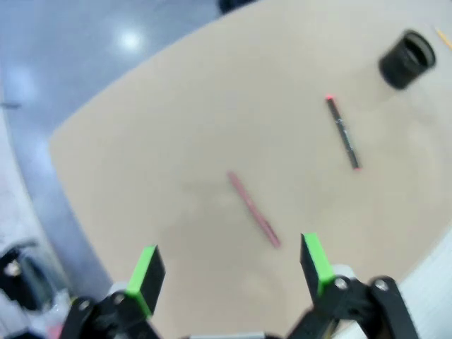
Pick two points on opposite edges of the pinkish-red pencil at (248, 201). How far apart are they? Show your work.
True span ≈ 14.3 cm
Endpoints: (228, 171), (279, 246)
Span in pixels = √((279 - 228)² + (246 - 171)²) = 91 px
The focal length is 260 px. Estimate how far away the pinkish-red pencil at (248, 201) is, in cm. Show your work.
Distance = focal length · true span / span in pixels = 260 · 14.3 / 91 = 40.9 cm
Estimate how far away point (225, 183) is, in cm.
40.2
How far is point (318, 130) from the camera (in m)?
0.408
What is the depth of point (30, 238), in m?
1.357
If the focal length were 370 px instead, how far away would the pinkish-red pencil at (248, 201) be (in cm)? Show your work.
Distance = focal length · true span / span in pixels = 370 · 14.3 / 91 = 58.1 cm
